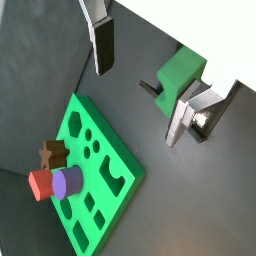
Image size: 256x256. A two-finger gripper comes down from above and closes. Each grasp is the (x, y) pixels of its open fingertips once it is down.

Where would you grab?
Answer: [[67, 161], [73, 201]]

